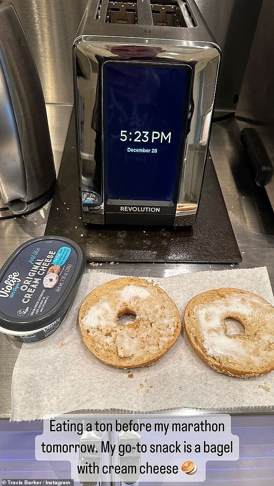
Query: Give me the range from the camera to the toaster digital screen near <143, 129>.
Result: roughly 52.4 cm
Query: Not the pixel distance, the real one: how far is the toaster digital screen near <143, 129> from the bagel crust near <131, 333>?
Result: roughly 21.7 cm
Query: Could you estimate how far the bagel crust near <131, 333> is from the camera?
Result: roughly 49.4 cm
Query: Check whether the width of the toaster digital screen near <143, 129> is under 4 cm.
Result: no
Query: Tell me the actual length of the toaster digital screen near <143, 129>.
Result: roughly 15.0 cm
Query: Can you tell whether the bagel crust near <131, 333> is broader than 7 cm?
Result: yes
